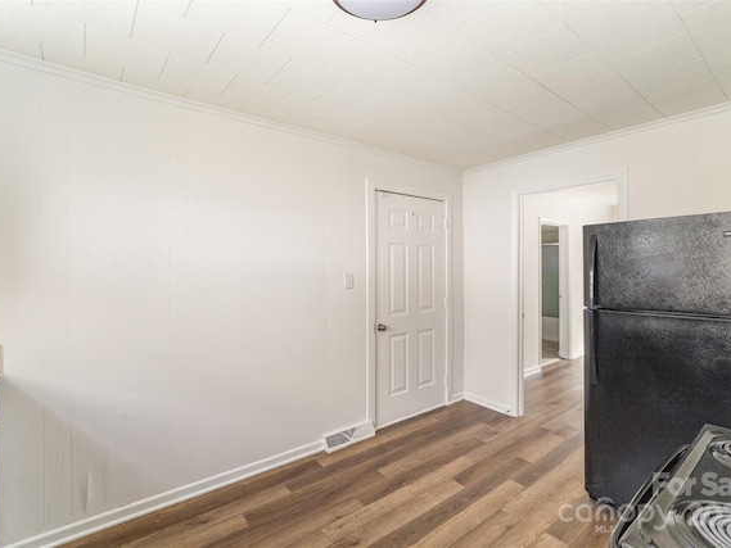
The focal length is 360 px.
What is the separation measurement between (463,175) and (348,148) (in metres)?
1.46

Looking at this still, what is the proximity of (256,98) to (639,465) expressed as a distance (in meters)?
2.98

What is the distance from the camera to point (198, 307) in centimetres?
227

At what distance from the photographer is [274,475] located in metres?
2.47

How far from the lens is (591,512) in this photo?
2.03 meters

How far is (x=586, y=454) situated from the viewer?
2125 millimetres

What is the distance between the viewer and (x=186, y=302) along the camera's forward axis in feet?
7.32

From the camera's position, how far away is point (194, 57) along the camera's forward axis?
5.77ft

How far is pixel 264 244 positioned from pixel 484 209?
225 centimetres

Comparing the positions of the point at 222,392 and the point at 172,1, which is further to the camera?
the point at 222,392

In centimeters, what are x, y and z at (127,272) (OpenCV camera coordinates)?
(-133, -1, 205)

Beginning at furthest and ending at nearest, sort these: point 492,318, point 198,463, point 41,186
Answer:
point 492,318, point 198,463, point 41,186

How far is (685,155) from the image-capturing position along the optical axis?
234 cm

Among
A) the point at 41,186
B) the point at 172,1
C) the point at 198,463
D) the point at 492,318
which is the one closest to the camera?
the point at 172,1

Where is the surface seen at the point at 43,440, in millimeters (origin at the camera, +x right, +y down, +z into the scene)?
(-1615, 837, 1845)

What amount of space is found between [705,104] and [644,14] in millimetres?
1250

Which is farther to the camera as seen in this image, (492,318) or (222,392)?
(492,318)

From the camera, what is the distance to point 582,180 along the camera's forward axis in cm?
286

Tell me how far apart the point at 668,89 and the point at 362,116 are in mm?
1791

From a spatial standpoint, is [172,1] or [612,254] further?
[612,254]

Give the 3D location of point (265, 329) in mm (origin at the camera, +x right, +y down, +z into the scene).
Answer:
(-691, 382, 2512)

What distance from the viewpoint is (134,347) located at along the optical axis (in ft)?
6.80

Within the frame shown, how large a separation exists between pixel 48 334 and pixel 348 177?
2.12m
